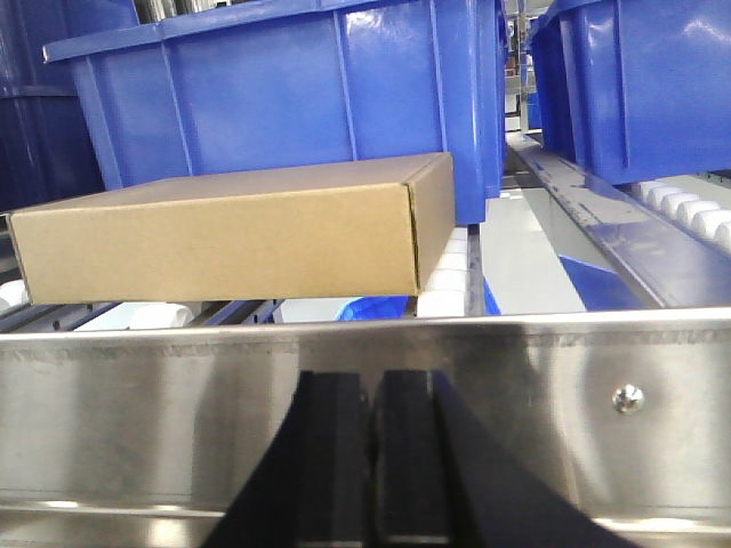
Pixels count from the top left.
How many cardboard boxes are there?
There is one cardboard box.
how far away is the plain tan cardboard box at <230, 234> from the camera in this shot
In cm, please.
28.7cm.
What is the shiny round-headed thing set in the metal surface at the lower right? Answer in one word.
Bolt
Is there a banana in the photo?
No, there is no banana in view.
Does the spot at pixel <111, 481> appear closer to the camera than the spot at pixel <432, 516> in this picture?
No.
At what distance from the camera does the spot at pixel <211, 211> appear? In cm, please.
28.5cm.
